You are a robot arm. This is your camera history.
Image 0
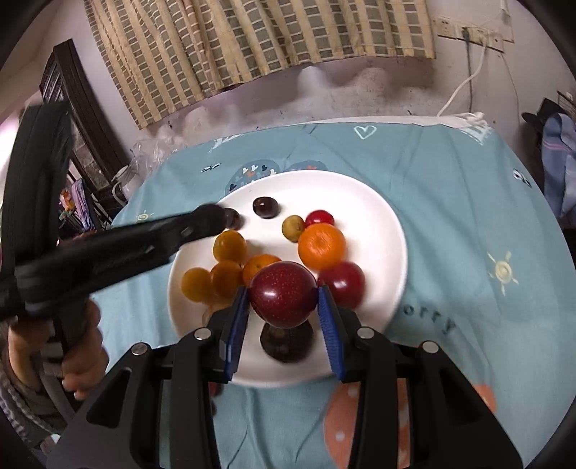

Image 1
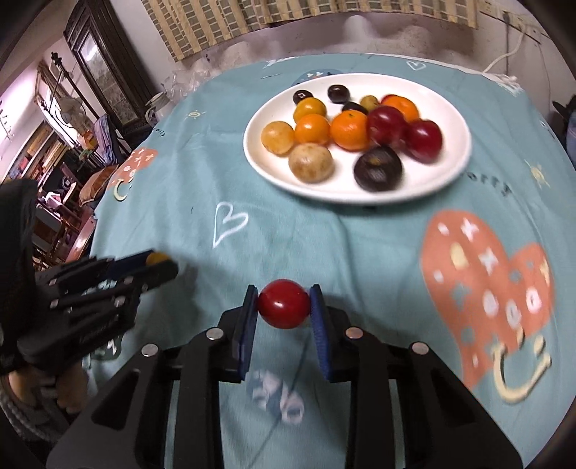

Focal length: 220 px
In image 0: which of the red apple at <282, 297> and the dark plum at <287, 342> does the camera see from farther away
The dark plum is the farther one.
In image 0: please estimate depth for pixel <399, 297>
Maybe 14.6 centimeters.
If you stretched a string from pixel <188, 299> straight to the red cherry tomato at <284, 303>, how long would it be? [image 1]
Straight line: 11.9 centimeters.
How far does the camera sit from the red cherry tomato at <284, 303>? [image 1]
Roughly 11.1 centimeters.
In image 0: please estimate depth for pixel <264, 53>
Its depth is about 57.2 centimeters.
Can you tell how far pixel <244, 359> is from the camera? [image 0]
Pixel <244, 359> sits about 17.4 centimeters away.
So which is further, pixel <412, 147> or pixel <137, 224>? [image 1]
It's pixel <137, 224>.
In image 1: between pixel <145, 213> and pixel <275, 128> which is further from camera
Probably pixel <145, 213>.
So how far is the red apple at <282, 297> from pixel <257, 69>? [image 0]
Around 79.1 centimeters, point to point.
